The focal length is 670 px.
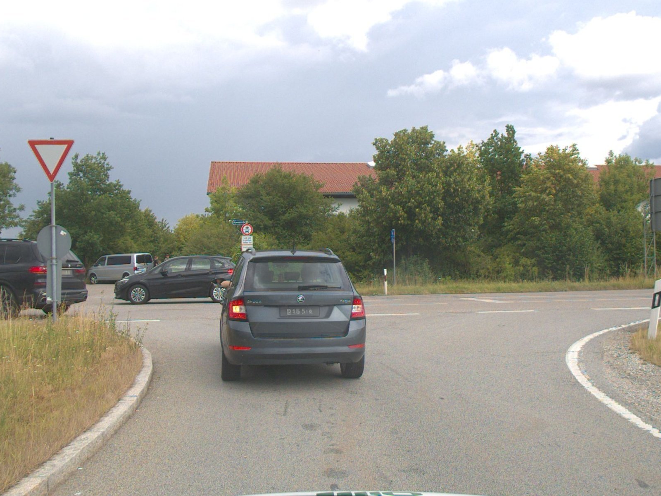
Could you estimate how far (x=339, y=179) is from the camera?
57.3m

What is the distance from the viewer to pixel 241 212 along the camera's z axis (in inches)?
1619

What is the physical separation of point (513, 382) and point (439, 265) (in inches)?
1259

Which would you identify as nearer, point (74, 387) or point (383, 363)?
point (74, 387)

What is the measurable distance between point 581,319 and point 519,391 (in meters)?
7.19

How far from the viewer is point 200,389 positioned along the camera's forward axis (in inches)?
287

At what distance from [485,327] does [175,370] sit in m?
6.51

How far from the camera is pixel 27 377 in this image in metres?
6.51

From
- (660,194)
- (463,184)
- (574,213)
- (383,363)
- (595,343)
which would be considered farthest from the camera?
(574,213)

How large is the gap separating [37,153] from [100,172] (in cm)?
3885

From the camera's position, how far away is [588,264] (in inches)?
1415

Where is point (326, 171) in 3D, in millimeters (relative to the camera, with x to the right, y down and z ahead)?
(-350, -6606, 60718)

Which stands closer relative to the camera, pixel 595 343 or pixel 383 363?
pixel 383 363

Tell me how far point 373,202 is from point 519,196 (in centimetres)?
933

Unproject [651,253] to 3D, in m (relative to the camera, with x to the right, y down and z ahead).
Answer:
(18.05, 0.31, 37.38)

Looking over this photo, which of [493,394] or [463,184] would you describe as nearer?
[493,394]

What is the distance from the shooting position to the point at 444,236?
1420 inches

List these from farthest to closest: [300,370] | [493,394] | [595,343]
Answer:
[595,343]
[300,370]
[493,394]

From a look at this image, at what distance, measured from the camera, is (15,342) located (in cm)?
869

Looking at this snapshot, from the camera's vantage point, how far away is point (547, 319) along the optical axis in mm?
13826

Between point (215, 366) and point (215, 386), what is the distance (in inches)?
47.5

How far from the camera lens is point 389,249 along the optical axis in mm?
36528

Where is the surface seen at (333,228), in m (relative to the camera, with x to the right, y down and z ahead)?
(0.18, -1.18, 41.58)
